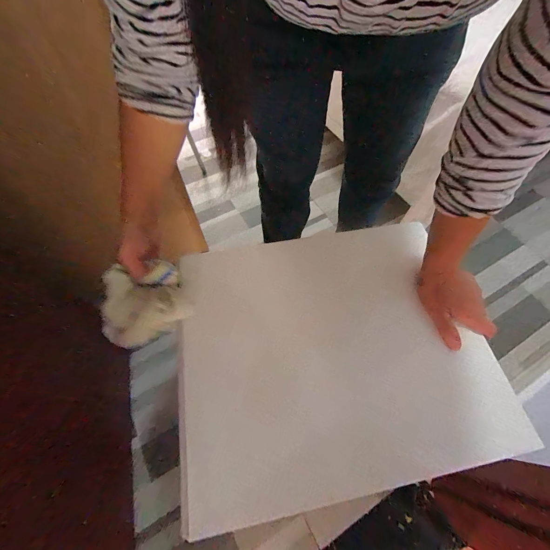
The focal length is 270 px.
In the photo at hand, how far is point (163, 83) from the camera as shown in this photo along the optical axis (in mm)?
308

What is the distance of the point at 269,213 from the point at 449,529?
895 millimetres

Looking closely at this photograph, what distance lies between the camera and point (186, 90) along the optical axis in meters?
0.324

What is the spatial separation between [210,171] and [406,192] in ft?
2.833

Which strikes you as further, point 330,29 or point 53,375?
point 53,375

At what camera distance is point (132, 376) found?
2.675 feet

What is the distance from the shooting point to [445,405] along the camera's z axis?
0.368 meters

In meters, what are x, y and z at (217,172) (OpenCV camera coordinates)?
(-0.274, -0.484, 1.278)

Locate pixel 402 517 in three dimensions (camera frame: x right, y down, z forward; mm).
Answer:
(315, 600, 669)

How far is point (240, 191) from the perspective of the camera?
1.241 m

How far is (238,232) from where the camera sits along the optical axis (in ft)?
3.691

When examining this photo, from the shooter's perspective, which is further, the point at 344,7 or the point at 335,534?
the point at 335,534

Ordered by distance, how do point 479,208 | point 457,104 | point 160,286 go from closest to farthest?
point 479,208 → point 160,286 → point 457,104

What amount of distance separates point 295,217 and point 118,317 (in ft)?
1.540

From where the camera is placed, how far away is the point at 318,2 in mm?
217

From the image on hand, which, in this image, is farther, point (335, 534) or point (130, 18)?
point (335, 534)

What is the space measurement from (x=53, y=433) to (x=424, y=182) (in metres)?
1.239

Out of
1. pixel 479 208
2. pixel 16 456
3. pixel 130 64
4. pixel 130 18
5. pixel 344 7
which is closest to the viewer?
pixel 344 7

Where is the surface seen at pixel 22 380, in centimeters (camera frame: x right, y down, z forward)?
(-57.7, 24.2, 61.7)

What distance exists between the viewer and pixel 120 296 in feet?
1.247

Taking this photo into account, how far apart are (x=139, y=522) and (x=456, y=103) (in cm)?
135.4

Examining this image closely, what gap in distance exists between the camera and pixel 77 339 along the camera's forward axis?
2.395 ft

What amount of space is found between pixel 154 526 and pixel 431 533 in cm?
67.0
